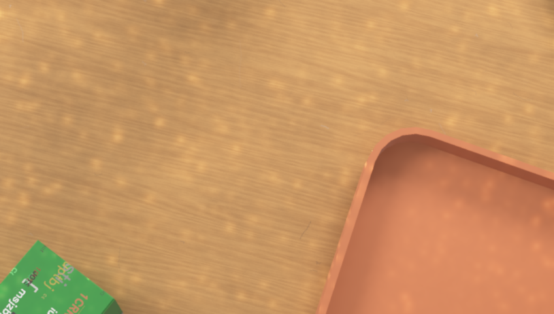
**Question:** Estimate the camera's range to pixel (547,209).
**Answer:** Around 70.1 cm

**Question:** I'm wondering how far pixel (492,220) is from pixel (17,156).
**Answer:** Around 37.4 cm

**Question:** i need the depth for pixel (421,140)
**Answer:** Around 70.4 cm

**Question:** Straight-line distance, pixel (547,209) to pixel (473,154)?
**Answer:** Around 7.5 cm

